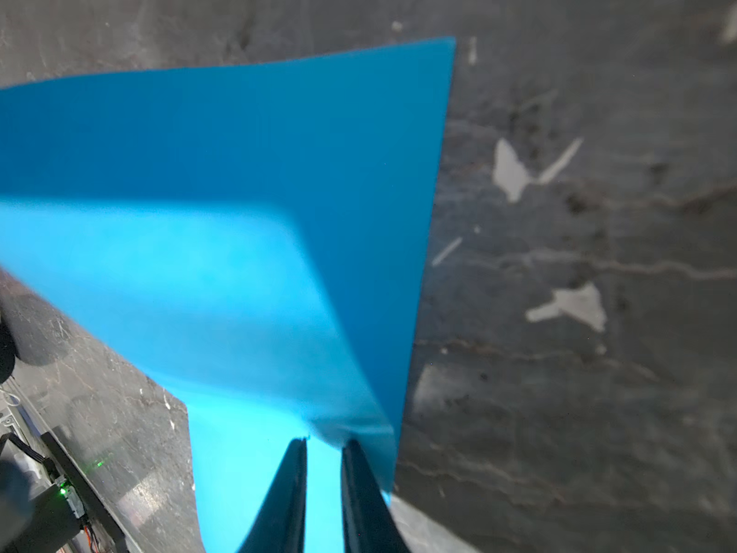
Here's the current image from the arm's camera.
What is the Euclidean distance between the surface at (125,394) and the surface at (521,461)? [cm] It's about 21.7 cm.
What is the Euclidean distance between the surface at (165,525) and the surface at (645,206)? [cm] It's about 31.1 cm.
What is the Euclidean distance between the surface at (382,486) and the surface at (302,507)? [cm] It's about 2.5 cm.
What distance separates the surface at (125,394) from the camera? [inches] Close to 7.0 in.
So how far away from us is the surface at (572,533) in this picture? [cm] It's about 7.1 cm away.
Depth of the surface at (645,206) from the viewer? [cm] Somewhere near 5.2 cm.
